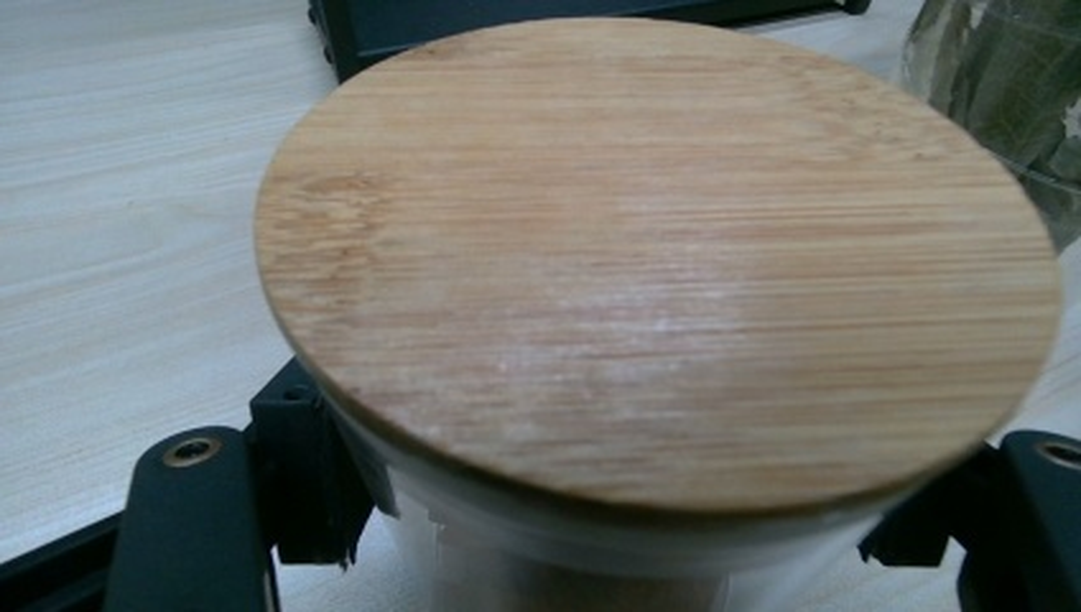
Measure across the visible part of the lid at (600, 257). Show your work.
Real span ≈ 6.9 cm
Endpoints: (256, 211), (1054, 318)
Apparent span = √((1054 - 256)² + (318 - 211)²) = 805 px
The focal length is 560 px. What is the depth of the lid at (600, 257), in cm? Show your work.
Distance = focal length · real span / apparent span = 560 · 6.9 / 805 = 4.8 cm
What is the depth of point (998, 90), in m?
0.116
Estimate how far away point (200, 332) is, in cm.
15.5
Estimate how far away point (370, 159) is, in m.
0.056
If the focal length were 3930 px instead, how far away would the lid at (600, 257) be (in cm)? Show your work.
Distance = focal length · real span / apparent span = 3930 · 6.9 / 805 = 33.7 cm
